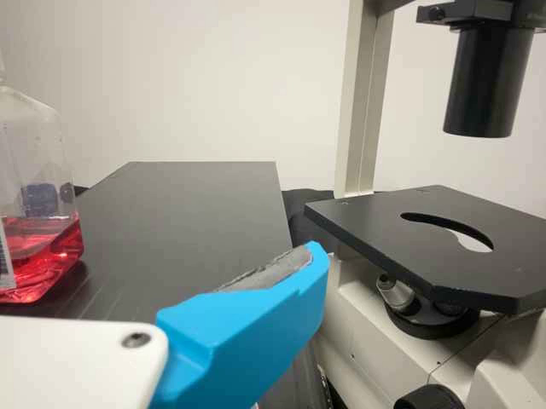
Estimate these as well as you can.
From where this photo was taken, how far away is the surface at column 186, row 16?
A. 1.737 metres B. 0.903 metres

B

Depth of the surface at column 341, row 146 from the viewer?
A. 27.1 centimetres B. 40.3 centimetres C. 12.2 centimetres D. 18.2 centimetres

B

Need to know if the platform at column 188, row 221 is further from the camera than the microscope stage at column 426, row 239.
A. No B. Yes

B

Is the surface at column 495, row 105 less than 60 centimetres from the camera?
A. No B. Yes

B

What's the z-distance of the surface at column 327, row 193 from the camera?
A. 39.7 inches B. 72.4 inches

A

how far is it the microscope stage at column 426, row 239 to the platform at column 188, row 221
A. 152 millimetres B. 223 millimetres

B

